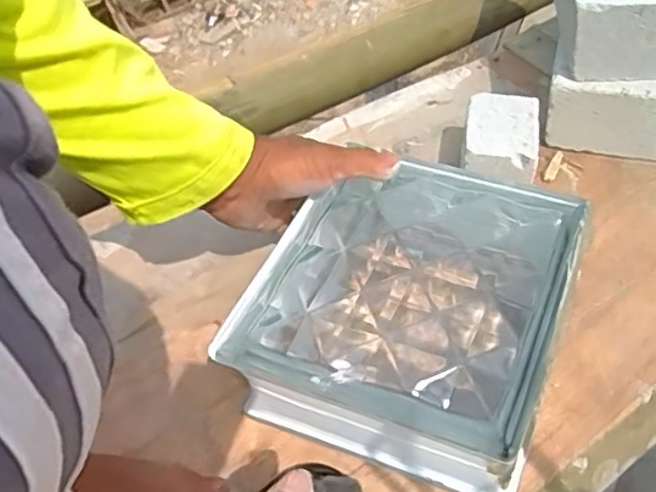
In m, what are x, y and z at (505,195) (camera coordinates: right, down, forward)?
(0.122, -0.035, 0.458)

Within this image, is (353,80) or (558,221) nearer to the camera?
(558,221)

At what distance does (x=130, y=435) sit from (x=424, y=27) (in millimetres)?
532

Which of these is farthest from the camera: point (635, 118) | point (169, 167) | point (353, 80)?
point (353, 80)

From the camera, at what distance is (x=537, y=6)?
2.653 feet

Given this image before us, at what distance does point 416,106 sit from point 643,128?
21.9cm

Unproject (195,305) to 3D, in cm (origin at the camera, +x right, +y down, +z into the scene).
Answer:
(-9.9, 4.4, 55.8)

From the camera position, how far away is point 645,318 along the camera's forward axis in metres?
0.480

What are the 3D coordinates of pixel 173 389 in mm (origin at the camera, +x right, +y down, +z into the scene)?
(-106, 100, 517)

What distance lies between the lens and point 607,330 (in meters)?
0.479

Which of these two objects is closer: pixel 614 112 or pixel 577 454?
pixel 577 454

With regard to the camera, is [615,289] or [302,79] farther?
[302,79]

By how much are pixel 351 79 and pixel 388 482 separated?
0.462m

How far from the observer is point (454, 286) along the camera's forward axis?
1.503 ft

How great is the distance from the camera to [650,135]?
551 millimetres

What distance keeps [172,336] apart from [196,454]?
0.100 m

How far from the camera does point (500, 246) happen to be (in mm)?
453

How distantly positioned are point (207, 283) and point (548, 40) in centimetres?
43.4

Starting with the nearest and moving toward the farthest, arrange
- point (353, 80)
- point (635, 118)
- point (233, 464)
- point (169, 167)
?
point (169, 167) → point (233, 464) → point (635, 118) → point (353, 80)

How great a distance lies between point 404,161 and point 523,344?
0.166 meters

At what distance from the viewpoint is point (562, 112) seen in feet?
1.863

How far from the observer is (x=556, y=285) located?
406 millimetres

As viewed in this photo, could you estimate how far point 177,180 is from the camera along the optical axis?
0.426 metres
